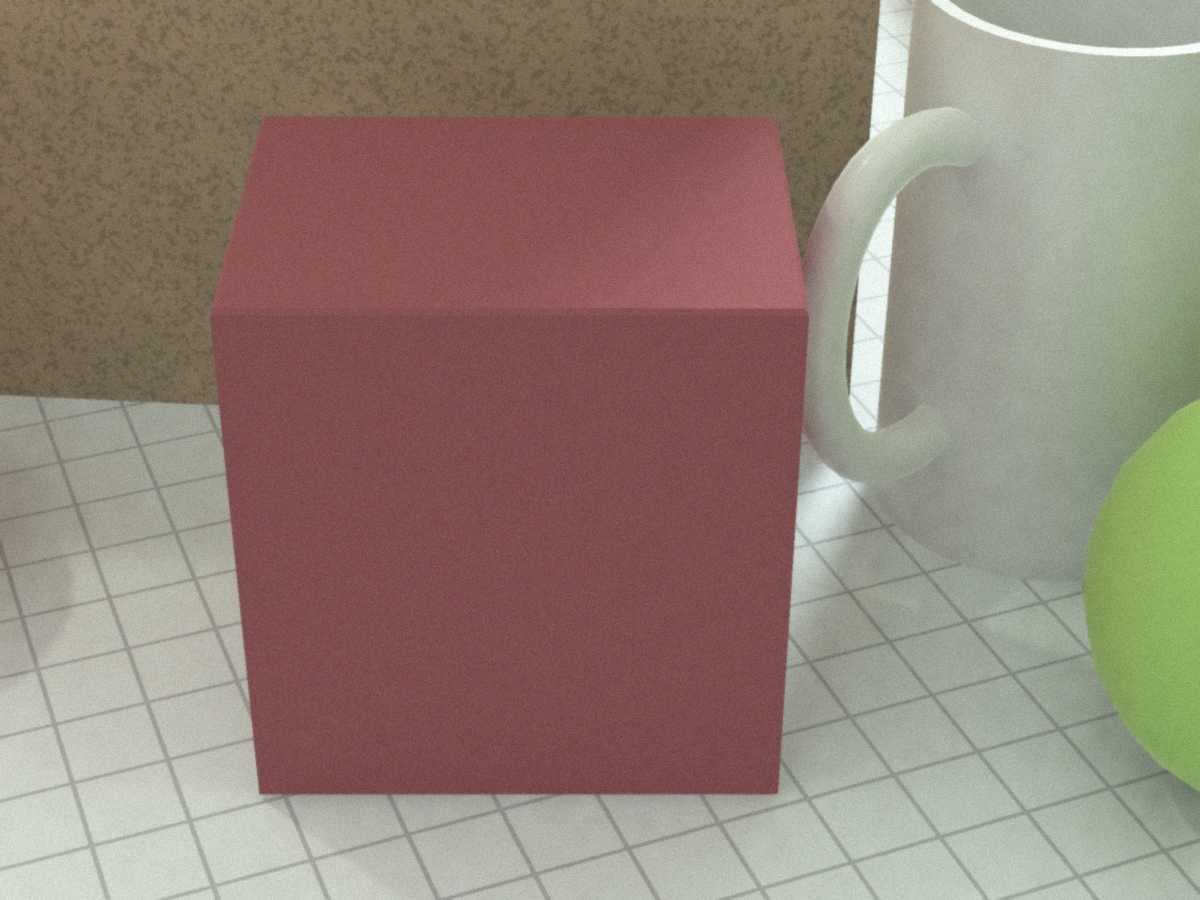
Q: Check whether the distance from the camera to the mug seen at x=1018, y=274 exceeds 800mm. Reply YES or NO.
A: NO
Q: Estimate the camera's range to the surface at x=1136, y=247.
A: That's 401mm.
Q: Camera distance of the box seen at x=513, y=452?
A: That's 350mm.
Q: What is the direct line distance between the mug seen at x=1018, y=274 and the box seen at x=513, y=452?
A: My estimate is 110mm.
